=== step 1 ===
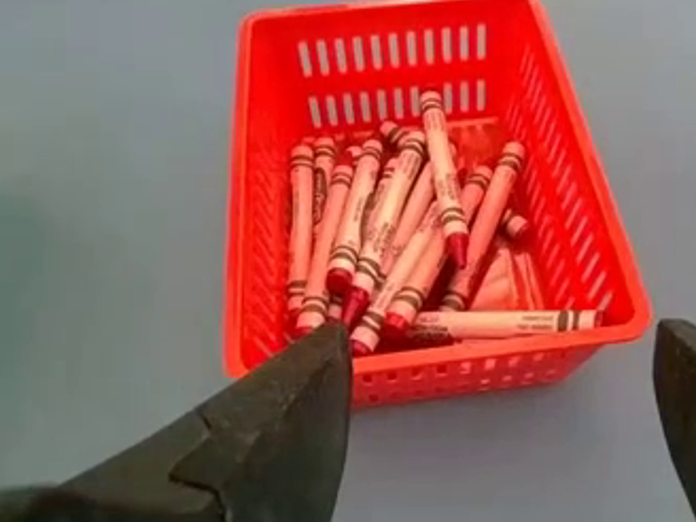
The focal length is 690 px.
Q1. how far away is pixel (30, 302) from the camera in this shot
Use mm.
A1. 271

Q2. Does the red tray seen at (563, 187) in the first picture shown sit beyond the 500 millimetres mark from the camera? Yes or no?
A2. No

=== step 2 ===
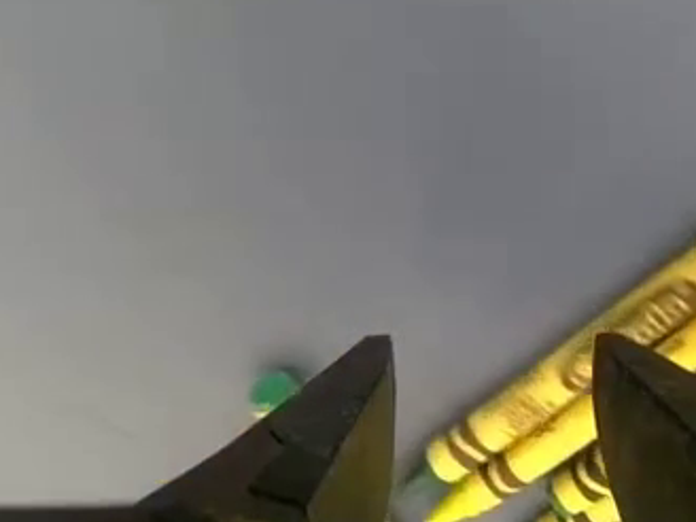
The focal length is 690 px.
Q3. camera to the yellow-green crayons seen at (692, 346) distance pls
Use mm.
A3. 114

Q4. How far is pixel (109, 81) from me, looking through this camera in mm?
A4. 104

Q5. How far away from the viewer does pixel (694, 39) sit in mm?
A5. 95

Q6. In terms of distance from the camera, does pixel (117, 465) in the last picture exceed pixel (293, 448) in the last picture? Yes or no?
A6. Yes

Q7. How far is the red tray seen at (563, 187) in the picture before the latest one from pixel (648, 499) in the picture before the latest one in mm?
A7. 102

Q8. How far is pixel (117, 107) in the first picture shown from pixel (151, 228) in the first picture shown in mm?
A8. 76

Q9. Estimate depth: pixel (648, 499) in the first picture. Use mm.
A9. 202

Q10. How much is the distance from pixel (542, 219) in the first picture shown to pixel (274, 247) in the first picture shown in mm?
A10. 95

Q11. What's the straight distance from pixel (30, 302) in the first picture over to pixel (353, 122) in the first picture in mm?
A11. 141

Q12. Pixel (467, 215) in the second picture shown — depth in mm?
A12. 112

